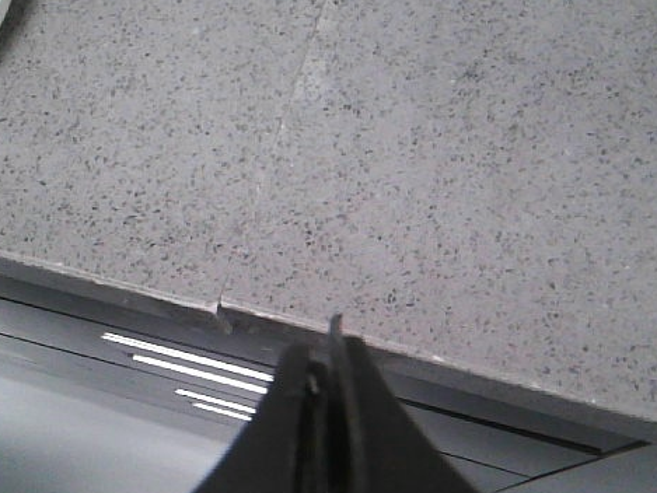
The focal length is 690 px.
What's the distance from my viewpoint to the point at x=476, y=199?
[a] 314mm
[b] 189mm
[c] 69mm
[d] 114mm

[a] 314mm

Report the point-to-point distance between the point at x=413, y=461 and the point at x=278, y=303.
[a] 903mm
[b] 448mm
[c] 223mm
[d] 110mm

[c] 223mm

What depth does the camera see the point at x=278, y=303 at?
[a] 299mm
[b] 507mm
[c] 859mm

[a] 299mm

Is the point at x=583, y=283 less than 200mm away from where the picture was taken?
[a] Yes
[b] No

[b] No

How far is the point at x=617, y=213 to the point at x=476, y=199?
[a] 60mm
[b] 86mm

[a] 60mm

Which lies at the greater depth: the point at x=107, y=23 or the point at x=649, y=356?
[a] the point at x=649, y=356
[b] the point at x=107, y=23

[b] the point at x=107, y=23

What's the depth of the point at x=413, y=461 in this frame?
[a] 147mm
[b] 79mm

[b] 79mm

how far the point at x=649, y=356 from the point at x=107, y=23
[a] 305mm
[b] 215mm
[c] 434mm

[a] 305mm

